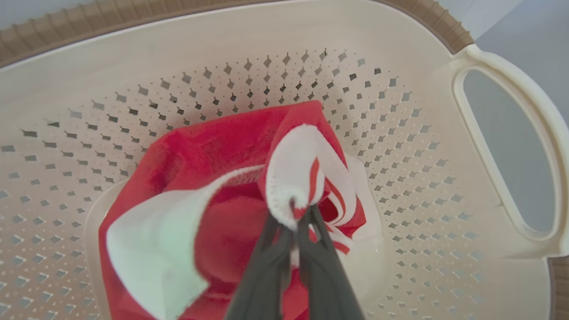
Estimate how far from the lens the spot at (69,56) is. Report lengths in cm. 11.5 cm.
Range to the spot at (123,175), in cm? 20.1 cm.
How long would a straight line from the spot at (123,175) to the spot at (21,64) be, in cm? 10.4 cm.
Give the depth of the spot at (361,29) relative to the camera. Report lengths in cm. 13.7 cm.
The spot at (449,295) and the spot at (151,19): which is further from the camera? The spot at (449,295).
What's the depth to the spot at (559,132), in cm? 9.5 cm.
